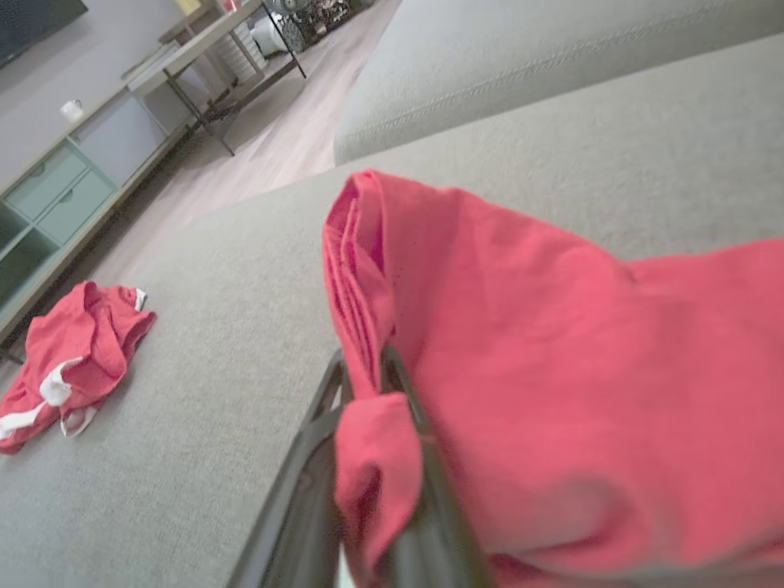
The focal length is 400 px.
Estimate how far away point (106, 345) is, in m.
0.341
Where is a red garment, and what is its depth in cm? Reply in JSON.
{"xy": [82, 340], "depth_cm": 34.8}
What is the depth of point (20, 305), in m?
1.696
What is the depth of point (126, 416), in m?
0.305
